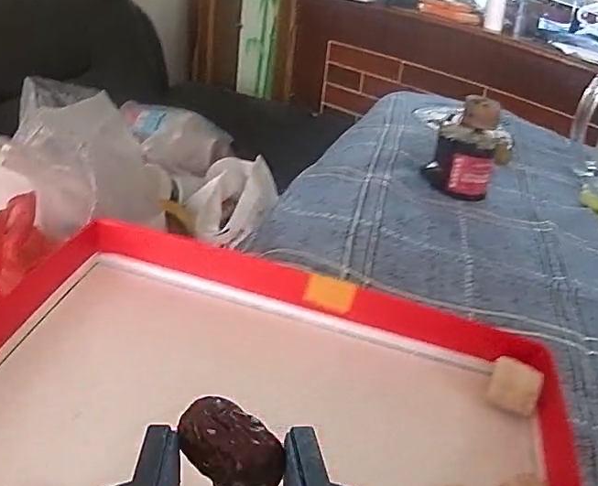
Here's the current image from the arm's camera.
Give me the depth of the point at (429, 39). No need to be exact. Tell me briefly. It's about 111 cm away.
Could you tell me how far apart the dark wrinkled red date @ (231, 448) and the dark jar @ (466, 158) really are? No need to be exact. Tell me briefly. Roughly 42 cm.
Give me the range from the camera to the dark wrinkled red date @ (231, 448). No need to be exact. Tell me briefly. It's about 11 cm away.
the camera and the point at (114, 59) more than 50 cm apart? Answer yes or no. Yes.
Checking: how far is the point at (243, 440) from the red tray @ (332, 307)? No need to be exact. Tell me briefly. They're about 19 cm apart.
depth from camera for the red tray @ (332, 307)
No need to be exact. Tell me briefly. Estimated at 29 cm.
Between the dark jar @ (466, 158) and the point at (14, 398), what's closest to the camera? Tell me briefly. The point at (14, 398) is in front.
